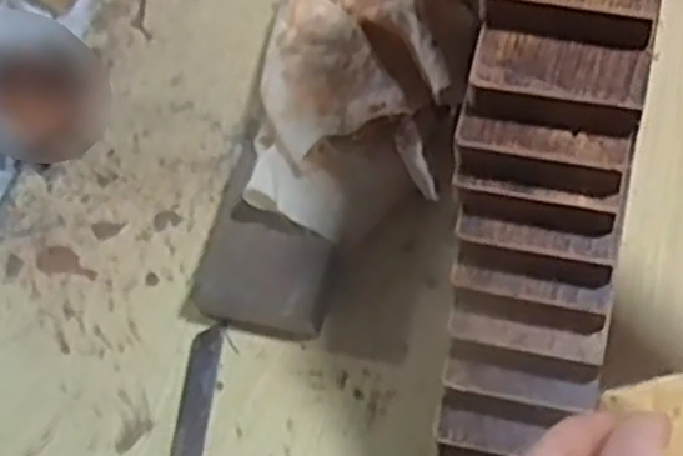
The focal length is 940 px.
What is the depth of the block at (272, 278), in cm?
50.5
